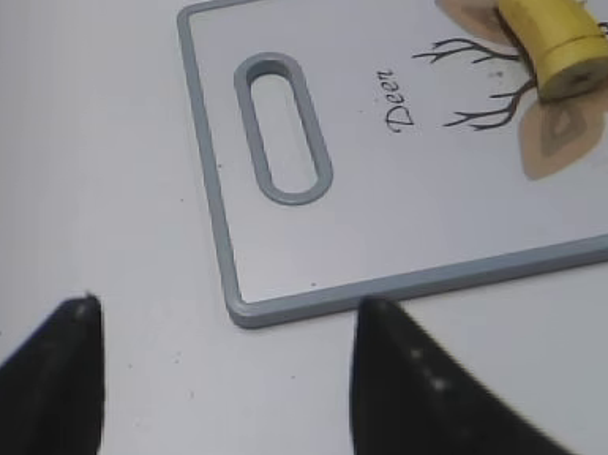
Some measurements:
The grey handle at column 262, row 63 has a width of 3.9 cm.
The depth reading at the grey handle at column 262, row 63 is 44.9 cm.
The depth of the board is 38.2 cm.
